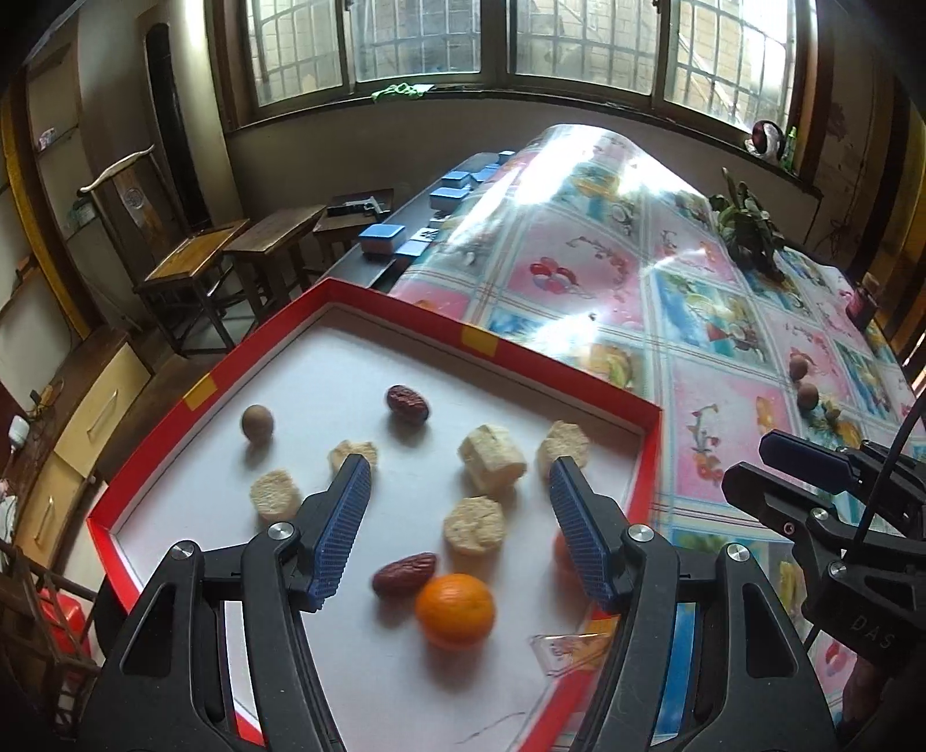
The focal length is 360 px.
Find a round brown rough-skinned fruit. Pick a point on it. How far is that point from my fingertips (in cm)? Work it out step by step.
Where the fingertips would meet: pixel (458, 470), depth ~ 13.1 cm
Round brown rough-skinned fruit: pixel (403, 400), depth ~ 19.6 cm
Ahead = object depth - fingertip depth = 19.6 - 13.1 = 6.5 cm
Right of the fingertips ~ -3.0 cm
Down from the fingertips ~ -2.2 cm
Straight-line distance = sqrt(ahead**2 + right**2 + down**2) = sqrt(6.5**2 + (-3.0)**2 + (-2.2)**2) = 7.5 cm
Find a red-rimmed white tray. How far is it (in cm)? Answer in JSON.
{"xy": [323, 364], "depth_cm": 23.6}
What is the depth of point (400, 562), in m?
0.140
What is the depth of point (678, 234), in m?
0.389
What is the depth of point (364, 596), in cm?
13.9
